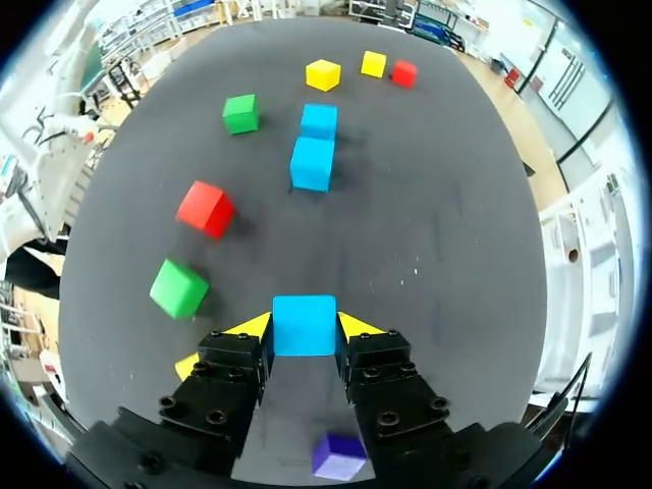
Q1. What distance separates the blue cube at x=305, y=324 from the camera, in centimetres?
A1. About 9.6 cm.

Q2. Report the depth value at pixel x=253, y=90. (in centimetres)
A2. Depth: 22.1 cm.

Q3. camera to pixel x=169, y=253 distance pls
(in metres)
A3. Somewhere near 0.159 m.

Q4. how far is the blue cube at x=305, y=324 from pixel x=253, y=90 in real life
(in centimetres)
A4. Straight line: 27.2 cm.

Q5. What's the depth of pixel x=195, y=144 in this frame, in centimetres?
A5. Maybe 19.6 cm.

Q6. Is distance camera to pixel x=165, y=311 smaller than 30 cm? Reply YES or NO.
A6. YES

